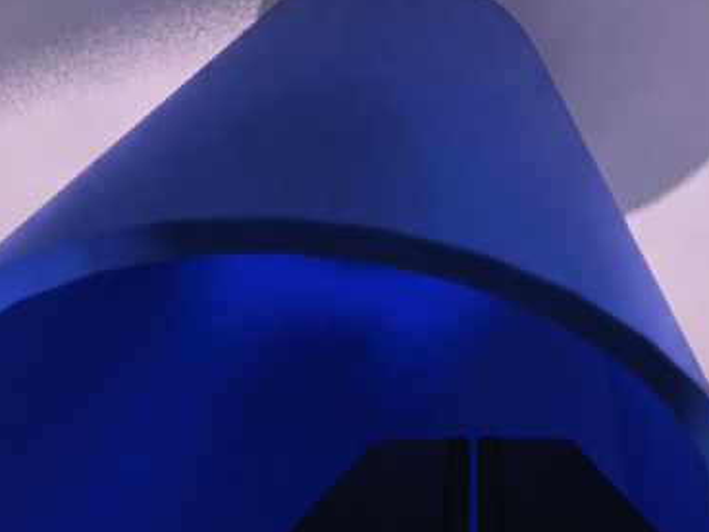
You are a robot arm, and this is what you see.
Query: Measure the straight-line distance from point (8, 201) to the cup at (278, 367).
Result: Approximately 6.9 cm.
Query: In terms of distance from the camera, by what margin does point (706, 278) exceed the cup at (278, 367)?
Result: Approximately 2.4 cm.
Query: How far into the scene is point (83, 328), counting from the camera?
Result: Approximately 10.6 cm.
Query: Does the gap between the lens and point (79, 33) exceed 24 cm?
Result: Nope.
